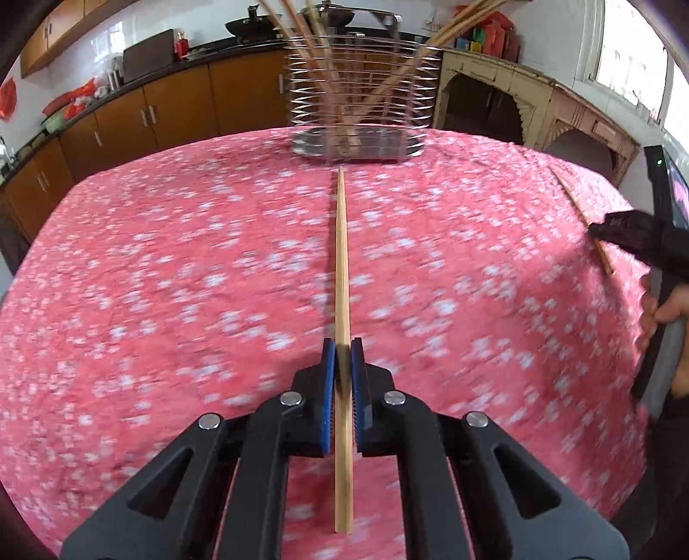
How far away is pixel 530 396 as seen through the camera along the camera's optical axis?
0.107 m

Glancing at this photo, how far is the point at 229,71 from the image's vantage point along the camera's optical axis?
84.6 cm

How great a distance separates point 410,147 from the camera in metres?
0.246

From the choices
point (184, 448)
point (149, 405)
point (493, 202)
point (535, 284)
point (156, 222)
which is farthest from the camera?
point (493, 202)

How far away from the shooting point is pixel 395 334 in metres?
0.133

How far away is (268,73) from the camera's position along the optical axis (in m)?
0.901

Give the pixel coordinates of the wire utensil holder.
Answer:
(364, 95)

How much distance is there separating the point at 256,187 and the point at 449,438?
0.224m

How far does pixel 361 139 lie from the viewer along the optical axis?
0.768 feet

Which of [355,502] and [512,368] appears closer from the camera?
[355,502]

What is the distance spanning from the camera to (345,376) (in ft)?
0.363

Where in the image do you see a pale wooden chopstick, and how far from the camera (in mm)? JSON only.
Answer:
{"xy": [342, 267], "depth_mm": 152}

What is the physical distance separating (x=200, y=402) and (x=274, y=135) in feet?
0.988

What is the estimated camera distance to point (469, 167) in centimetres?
26.2

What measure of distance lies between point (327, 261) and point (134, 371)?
134 mm

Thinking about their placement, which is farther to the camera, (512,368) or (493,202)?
(493,202)

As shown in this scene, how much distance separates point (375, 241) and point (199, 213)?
144 mm

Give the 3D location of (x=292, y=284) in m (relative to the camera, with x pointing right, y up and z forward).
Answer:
(-0.029, -0.003, 0.150)

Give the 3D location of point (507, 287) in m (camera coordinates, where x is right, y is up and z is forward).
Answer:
(0.109, -0.005, 0.154)
